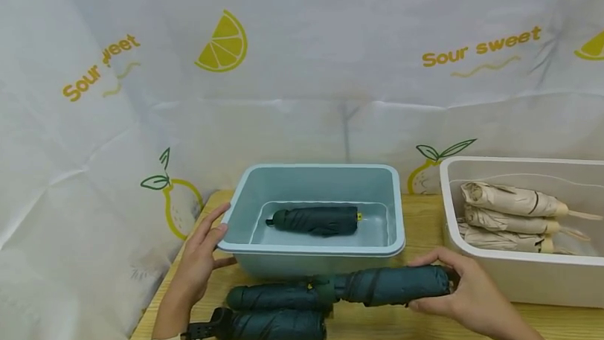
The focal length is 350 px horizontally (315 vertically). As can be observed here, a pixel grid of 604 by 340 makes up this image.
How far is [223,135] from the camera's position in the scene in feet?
2.431

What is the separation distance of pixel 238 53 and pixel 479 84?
391mm

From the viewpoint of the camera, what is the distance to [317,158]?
724mm

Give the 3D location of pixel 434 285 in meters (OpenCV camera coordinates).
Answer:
(0.162, 0.157, 0.417)

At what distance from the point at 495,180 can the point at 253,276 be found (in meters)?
0.474

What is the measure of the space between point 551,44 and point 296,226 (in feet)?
1.829

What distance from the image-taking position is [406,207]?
76.4 cm

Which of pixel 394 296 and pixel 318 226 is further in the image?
pixel 318 226

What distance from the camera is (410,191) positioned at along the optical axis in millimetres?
759

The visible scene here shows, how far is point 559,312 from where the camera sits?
0.509 meters

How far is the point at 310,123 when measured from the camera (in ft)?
2.188

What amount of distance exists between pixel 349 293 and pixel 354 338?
0.471ft

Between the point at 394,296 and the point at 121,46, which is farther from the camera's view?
the point at 121,46

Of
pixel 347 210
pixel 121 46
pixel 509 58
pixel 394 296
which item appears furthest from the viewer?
pixel 347 210

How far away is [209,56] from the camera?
589 mm

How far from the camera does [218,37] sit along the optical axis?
0.557 metres

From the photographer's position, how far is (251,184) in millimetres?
675

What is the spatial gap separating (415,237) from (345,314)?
22.2 cm

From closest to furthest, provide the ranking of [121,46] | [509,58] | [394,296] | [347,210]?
[394,296] → [509,58] → [121,46] → [347,210]

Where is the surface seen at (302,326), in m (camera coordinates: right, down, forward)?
(0.003, 0.252, 0.521)

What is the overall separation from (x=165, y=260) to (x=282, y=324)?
0.293 m

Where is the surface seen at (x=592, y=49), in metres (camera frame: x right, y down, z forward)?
(0.447, -0.206, 0.478)
